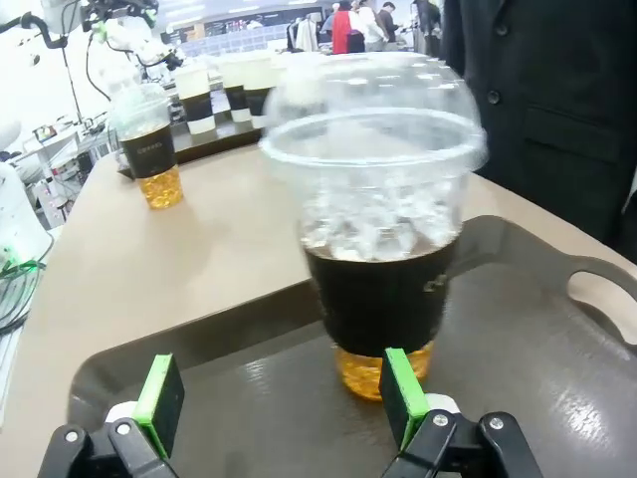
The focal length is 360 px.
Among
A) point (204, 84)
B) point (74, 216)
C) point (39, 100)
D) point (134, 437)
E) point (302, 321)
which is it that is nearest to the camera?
point (134, 437)

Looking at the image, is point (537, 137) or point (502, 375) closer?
point (502, 375)

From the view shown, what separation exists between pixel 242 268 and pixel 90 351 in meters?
0.165

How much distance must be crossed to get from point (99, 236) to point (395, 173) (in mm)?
475

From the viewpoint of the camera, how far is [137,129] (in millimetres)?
411

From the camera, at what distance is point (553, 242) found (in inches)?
12.08

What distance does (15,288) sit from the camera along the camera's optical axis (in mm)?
620

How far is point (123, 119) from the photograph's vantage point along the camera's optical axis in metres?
0.395

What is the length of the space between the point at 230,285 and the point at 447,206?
0.236 meters

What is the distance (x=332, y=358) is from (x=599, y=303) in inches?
8.69

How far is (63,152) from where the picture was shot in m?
2.044

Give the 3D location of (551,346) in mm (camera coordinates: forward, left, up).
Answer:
(209, -162, -68)

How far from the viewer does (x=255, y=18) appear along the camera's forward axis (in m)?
5.336

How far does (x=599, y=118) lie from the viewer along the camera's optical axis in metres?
0.319

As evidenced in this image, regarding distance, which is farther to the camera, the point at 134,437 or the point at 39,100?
the point at 39,100

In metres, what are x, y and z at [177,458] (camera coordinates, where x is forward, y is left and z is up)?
(0.179, 0.085, -0.126)

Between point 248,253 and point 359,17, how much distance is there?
594.0 cm

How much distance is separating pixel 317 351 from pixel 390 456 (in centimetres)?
9.2

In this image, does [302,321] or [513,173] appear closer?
[302,321]

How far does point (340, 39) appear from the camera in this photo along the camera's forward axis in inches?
209.03

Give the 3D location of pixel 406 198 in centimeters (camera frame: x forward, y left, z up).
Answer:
(12.3, -3.1, 1.7)

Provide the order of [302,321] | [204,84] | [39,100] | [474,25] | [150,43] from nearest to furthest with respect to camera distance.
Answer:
[302,321] < [474,25] < [204,84] < [39,100] < [150,43]

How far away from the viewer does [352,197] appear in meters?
0.123
